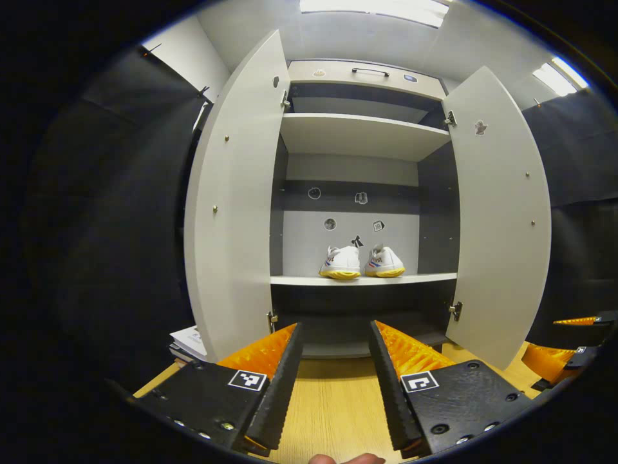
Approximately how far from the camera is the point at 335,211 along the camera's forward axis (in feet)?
2.302

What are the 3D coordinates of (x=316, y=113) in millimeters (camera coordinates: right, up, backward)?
(5, 342, -448)

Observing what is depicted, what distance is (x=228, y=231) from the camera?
10.02 inches

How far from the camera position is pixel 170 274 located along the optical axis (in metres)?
0.732

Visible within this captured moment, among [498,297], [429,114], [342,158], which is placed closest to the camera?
[498,297]

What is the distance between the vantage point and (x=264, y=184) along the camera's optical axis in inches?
15.30

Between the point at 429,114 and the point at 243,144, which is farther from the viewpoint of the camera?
the point at 429,114

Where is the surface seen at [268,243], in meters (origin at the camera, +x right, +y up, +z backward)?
(-0.088, -0.027, -0.439)

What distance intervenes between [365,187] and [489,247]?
490mm

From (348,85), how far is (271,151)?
0.344 metres

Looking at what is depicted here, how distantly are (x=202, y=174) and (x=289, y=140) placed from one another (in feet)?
1.600

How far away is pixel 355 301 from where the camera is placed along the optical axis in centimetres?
65.6

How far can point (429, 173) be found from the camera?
582mm

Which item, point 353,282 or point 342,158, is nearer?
point 353,282

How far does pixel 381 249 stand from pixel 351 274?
0.114 meters

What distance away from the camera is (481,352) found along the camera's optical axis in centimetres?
23.9

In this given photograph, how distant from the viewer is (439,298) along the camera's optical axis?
1.500ft

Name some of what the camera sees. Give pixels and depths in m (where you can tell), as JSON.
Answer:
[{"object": "shoe cabinet", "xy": [359, 77], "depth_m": 0.439}, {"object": "counter", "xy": [326, 412]}]
